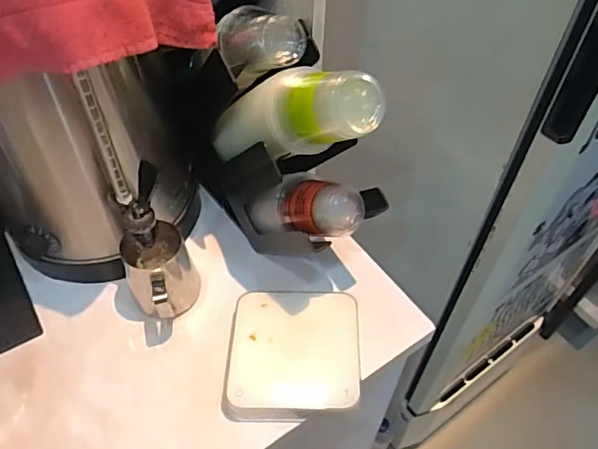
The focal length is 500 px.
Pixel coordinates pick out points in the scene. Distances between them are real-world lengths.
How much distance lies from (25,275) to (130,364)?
0.714ft

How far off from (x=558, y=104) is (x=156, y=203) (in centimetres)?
51.6

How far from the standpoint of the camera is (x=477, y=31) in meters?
0.639

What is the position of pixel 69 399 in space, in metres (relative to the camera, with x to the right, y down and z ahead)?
(-0.273, 0.208, 0.622)

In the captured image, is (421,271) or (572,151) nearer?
(572,151)

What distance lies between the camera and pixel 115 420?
23.71 inches

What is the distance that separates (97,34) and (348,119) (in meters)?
0.225

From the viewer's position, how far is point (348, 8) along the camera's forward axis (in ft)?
2.640

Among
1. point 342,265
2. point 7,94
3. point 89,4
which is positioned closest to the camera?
point 89,4

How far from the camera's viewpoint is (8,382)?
0.630 m

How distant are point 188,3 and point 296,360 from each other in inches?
16.47

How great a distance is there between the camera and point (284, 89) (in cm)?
52.3

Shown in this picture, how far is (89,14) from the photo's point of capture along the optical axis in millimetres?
423

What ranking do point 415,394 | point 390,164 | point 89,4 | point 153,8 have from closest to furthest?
point 89,4
point 153,8
point 390,164
point 415,394

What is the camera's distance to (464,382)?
4.217 ft

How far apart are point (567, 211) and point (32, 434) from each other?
0.807 m

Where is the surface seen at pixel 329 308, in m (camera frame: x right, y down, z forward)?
(0.041, 0.110, 0.660)

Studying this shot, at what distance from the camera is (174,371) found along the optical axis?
2.108 ft

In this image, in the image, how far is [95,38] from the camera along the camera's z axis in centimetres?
43.0

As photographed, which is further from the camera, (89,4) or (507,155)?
(507,155)

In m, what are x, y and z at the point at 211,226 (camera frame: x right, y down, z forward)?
(-0.136, 0.004, 0.797)

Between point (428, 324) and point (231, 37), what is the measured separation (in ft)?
1.462

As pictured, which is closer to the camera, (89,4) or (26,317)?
(89,4)
